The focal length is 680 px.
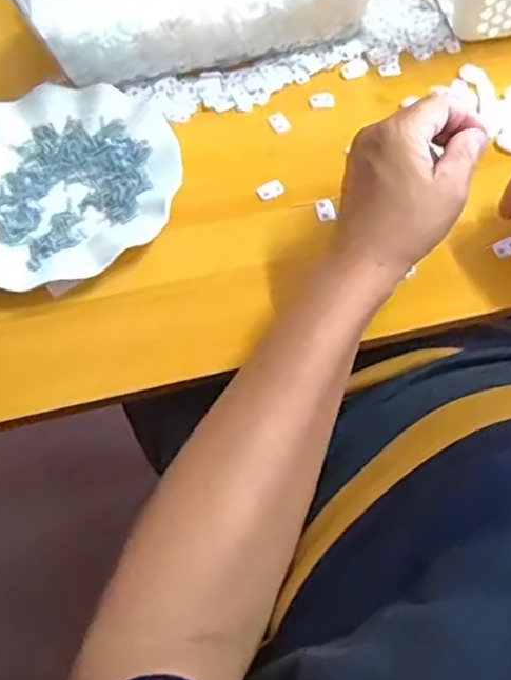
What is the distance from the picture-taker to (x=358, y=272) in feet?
1.27

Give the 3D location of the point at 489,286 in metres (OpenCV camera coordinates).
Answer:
(0.167, -0.038, 0.470)

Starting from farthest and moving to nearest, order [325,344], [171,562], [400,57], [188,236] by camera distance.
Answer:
[400,57] → [188,236] → [325,344] → [171,562]

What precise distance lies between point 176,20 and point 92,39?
0.07 meters

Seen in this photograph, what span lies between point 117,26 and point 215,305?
0.23 m

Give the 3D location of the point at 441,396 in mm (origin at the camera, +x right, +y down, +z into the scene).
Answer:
(132, 39, 478)

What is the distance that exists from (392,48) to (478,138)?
20.7 cm

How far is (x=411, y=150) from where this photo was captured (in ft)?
1.26

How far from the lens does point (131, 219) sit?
1.640ft

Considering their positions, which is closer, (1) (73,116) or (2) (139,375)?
(2) (139,375)

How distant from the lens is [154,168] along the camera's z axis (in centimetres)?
51.6

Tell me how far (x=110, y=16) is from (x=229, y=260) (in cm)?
21.1

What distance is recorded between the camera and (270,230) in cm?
50.4

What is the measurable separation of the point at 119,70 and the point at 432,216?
30.5cm

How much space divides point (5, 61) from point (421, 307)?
0.44 meters

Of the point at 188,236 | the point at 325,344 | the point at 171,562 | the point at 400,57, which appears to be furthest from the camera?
the point at 400,57

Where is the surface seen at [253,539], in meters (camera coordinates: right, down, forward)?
(0.001, 0.093, 0.342)

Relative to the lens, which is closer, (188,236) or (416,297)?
(416,297)

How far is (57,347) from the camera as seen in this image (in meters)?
0.47

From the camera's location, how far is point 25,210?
525mm

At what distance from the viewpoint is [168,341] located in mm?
478

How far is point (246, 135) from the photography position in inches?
21.46

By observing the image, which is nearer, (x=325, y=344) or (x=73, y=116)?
(x=325, y=344)
